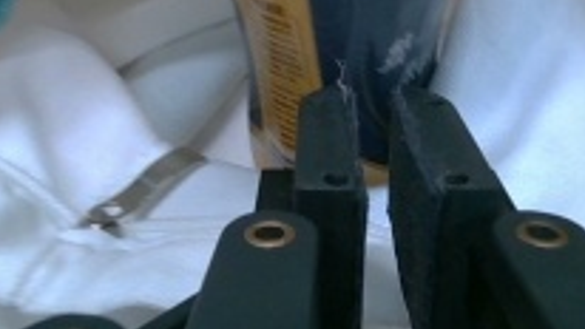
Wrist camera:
| the spot at x=558, y=191 distance from viewpoint | 17.1 centimetres |
| camera-to-spot at x=433, y=4 distance | 12.2 centimetres |
| the spot at x=188, y=103 distance from viewpoint | 21.4 centimetres |
| depth at the spot at x=509, y=265 | 6.7 centimetres |
| depth to the spot at x=569, y=52 | 17.3 centimetres |
